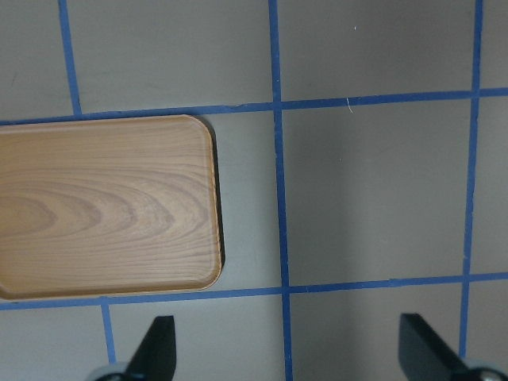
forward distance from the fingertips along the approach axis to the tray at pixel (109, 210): 305 mm
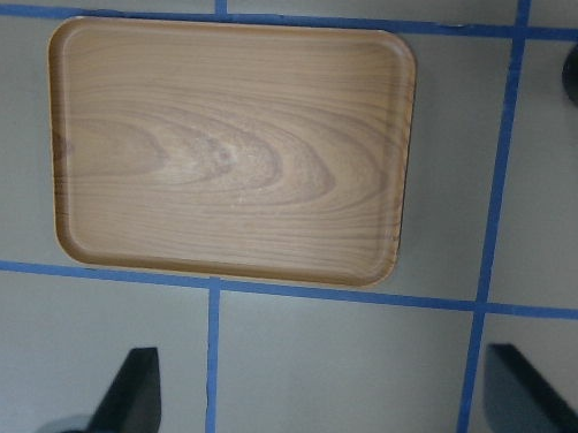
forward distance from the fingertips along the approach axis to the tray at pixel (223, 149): 310 mm
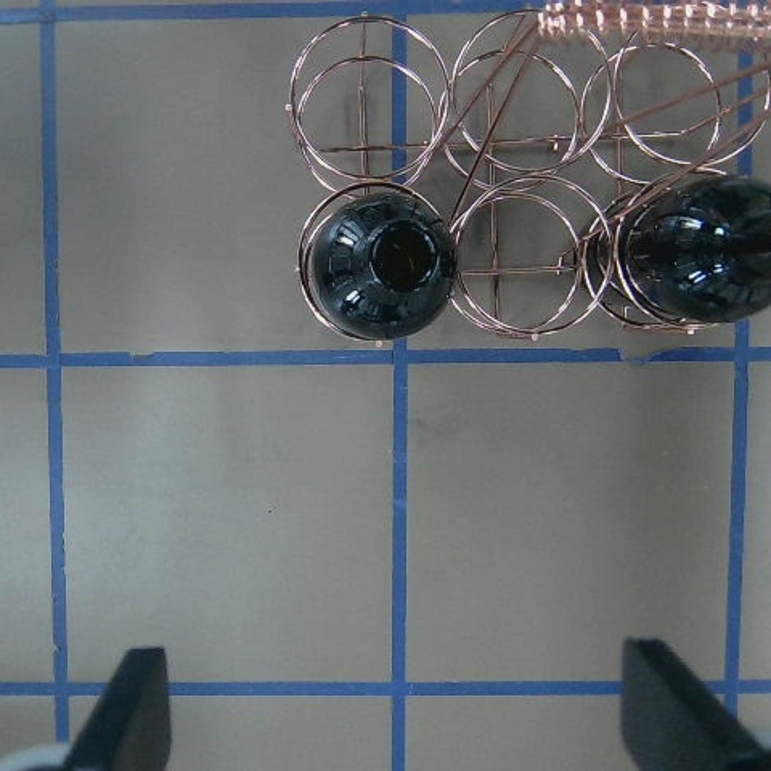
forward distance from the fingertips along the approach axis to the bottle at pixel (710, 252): 190 mm
